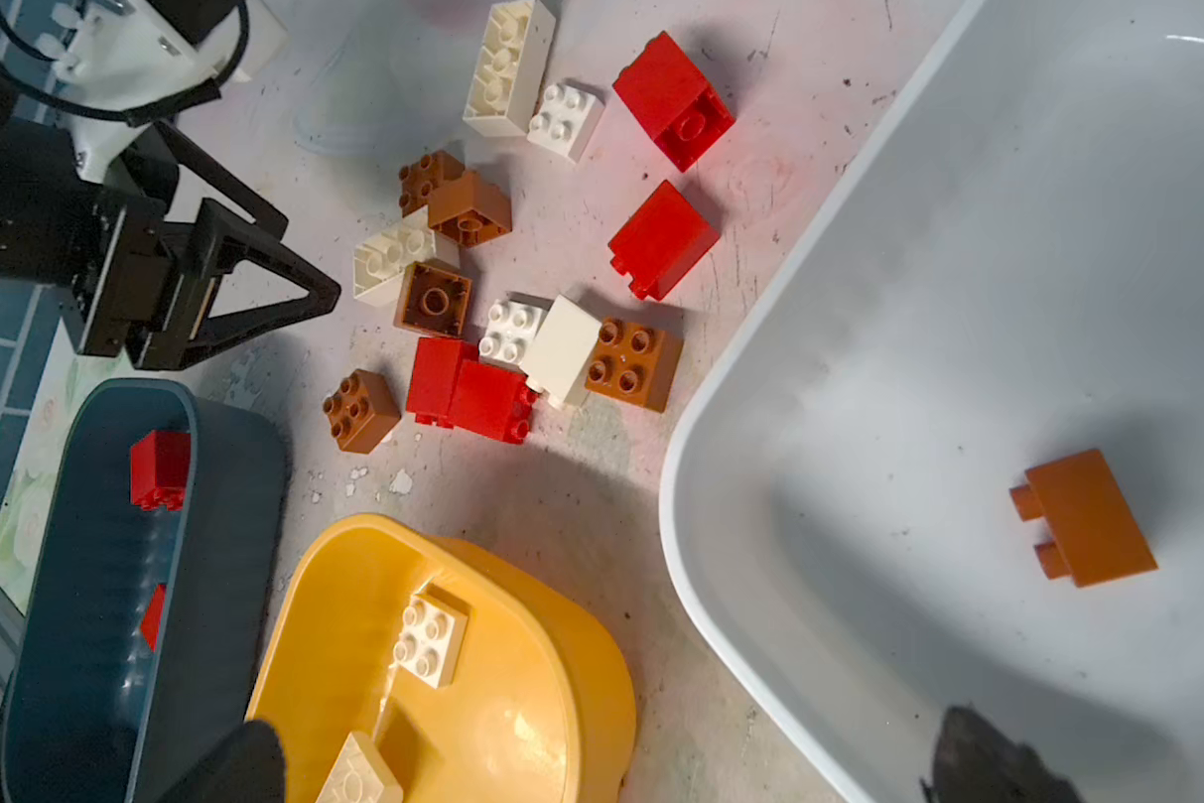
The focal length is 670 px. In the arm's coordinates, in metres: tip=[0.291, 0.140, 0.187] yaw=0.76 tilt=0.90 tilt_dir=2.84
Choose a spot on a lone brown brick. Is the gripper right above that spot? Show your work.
Lone brown brick: pixel (1082, 515)
Where the gripper would land: (844, 641)
Error right in the picture ≈ 0.074 m
Error up in the picture ≈ 0.036 m
Picture right, in the arm's axes = (cos(yaw), sin(yaw)) = (cos(0.76), sin(0.76)) = (0.725, 0.689)
Picture up, in the arm's axes = (-sin(yaw), cos(yaw)) = (-0.689, 0.725)
Move = error right × picture right + error up × picture up = 0.074 × (0.725, 0.689) + 0.036 × (-0.689, 0.725) = (0.029, 0.077) m
Goal = tip + move = (0.291, 0.140) + (0.029, 0.077) = (0.320, 0.217) m
Distance to move = √(0.029² + 0.077²) = 0.082 m
Lined up (within 0.02 m)? 0.082 ≥ 0.02, so no
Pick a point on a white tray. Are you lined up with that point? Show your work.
White tray: pixel (1173, 156)
Where the gripper would land: (844, 641)
Error right in the picture ≈ 0.117 m
Error up in the picture ≈ 0.142 m
Picture right, in the arm's axes = (cos(yaw), sin(yaw)) = (cos(0.76), sin(0.76)) = (0.725, 0.689)
Picture up, in the arm's axes = (-sin(yaw), cos(yaw)) = (-0.689, 0.725)
Move = error right × picture right + error up × picture up = 0.117 × (0.725, 0.689) + 0.142 × (-0.689, 0.725) = (-0.013, 0.184) m
Goal = tip + move = (0.291, 0.140) + (-0.013, 0.184) = (0.278, 0.324) m
Distance to move = √((-0.013)² + 0.184²) = 0.184 m
Lined up (within 0.02 m)? 0.184 ≥ 0.02, so no
